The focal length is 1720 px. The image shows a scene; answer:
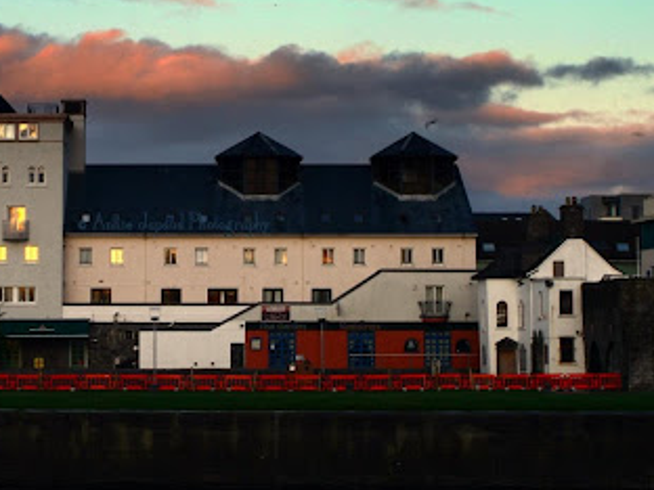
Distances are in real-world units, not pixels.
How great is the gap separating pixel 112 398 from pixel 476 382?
55.4ft

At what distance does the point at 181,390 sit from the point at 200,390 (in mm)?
1213

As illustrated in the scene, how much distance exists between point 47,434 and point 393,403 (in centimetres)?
1277

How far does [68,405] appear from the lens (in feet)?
201

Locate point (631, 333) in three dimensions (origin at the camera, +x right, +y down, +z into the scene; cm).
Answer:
(1317, 384, 7568)

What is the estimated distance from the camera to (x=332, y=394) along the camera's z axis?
226ft

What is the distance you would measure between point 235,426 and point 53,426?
610 centimetres

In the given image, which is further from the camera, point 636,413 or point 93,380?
point 93,380

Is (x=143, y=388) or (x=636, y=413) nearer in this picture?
(x=636, y=413)

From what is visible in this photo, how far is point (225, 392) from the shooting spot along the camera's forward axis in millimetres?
69617

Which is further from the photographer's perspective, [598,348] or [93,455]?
[598,348]

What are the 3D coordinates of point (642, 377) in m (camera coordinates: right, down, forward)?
(13.50, 5.69, 75.09)

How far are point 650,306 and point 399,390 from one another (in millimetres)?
12383

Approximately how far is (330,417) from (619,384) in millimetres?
22028

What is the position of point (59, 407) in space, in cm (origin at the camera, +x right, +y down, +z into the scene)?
(-941, 573, 6044)

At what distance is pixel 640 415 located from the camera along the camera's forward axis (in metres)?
56.7

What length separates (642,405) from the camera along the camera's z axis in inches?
2457

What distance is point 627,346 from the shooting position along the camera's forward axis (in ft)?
249

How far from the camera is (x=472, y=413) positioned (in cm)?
5670

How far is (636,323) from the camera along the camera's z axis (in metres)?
75.7

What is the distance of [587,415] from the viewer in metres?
56.4
